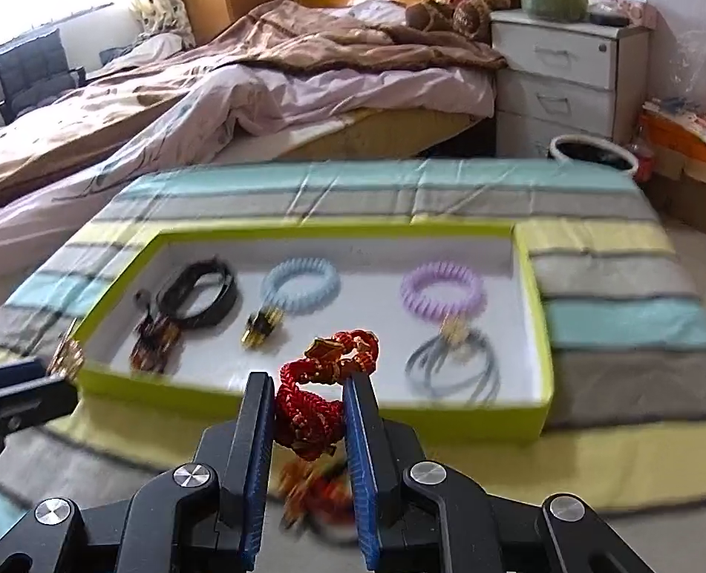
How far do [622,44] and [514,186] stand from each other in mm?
937

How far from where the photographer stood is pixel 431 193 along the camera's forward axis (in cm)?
40.9

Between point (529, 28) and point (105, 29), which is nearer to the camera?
point (529, 28)

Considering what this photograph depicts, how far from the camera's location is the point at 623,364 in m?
0.230

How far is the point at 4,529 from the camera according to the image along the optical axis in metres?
0.170

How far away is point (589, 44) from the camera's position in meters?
0.945

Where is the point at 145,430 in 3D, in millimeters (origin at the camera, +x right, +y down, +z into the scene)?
(-116, 83, 232)

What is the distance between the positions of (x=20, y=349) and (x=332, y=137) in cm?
83.0

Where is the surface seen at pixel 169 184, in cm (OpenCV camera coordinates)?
(-21.5, -12.1, 49.9)

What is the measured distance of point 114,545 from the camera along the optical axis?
0.200 feet

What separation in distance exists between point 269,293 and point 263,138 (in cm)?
70.4

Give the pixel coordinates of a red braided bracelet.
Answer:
[318,391]

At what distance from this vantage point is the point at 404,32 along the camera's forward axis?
1275mm

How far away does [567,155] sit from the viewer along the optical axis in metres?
1.063

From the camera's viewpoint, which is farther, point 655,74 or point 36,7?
point 36,7

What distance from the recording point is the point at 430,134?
1180mm

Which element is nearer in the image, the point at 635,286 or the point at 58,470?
the point at 58,470

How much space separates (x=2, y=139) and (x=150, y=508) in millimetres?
1851
